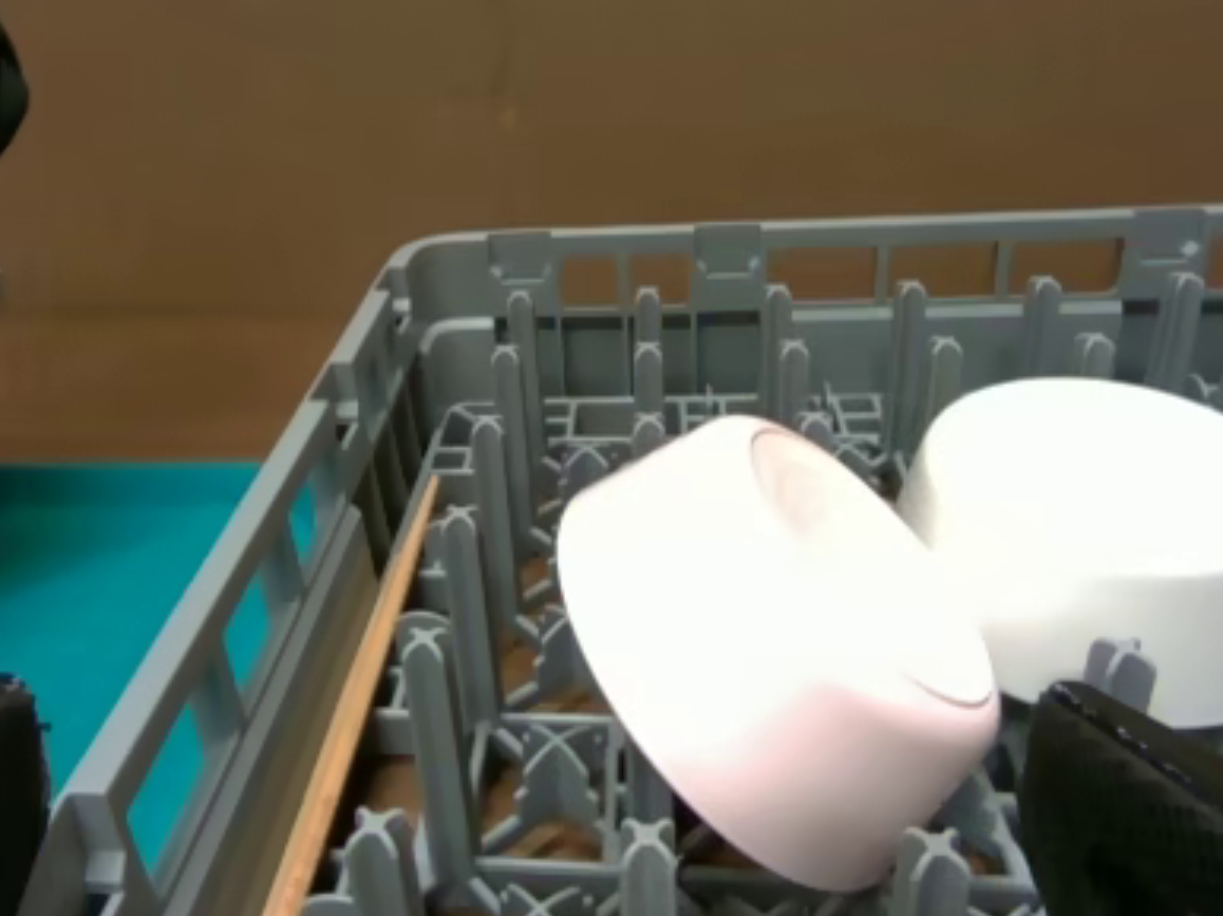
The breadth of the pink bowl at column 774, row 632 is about ten centimetres.
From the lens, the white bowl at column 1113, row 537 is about twenty-five centimetres away.
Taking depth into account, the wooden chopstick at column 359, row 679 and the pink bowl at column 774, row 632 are sixteen centimetres apart.
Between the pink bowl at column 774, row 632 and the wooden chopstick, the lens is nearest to the pink bowl.
